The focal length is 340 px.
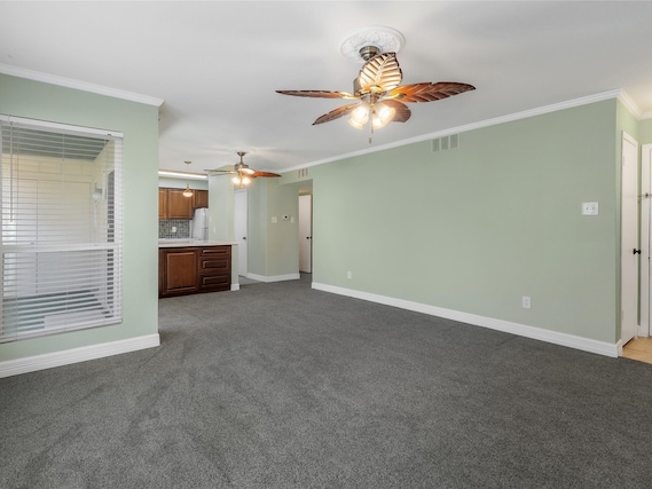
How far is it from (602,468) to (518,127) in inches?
131

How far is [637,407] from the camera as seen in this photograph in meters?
2.40

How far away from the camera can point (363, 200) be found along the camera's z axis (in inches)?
225

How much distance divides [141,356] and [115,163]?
182cm

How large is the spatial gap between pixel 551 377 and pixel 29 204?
14.8ft

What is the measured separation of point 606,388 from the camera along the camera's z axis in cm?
266

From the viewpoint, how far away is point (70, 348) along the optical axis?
2999 millimetres

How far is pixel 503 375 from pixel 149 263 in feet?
11.0

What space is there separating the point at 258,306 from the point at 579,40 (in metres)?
4.60

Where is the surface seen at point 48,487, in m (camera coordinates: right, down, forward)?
(-1.29, 1.13, 1.58)

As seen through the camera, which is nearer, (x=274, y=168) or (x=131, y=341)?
(x=131, y=341)

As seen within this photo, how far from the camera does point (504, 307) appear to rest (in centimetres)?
404

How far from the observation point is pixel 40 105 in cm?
284

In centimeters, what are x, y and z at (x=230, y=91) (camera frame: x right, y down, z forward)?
(-89, -143, 319)

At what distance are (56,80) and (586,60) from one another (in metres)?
4.27

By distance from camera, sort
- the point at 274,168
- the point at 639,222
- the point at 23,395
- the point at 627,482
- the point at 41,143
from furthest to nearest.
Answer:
1. the point at 274,168
2. the point at 639,222
3. the point at 41,143
4. the point at 23,395
5. the point at 627,482

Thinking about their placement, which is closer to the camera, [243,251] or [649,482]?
[649,482]

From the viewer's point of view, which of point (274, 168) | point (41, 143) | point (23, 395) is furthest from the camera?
point (274, 168)

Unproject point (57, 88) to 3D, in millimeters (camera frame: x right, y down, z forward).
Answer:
(-2294, -1332, 2903)

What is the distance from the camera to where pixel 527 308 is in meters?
3.86

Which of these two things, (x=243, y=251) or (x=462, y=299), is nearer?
(x=462, y=299)

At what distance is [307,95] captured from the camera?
2.31 m

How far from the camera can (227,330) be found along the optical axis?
4.03m
